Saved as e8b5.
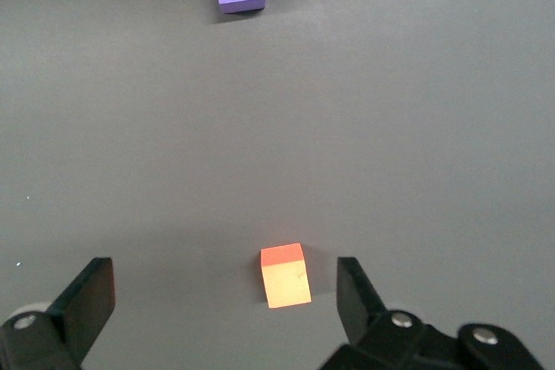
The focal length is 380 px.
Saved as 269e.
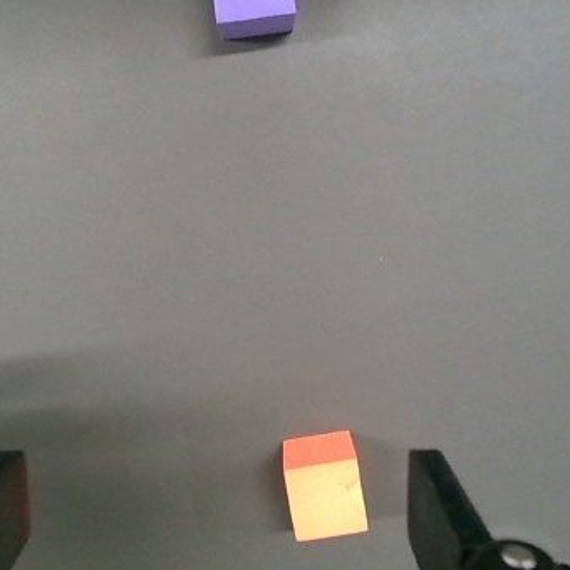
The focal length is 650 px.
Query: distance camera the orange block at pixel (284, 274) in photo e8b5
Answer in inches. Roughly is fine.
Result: 21 inches
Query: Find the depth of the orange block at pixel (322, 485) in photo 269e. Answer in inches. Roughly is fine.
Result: 21 inches
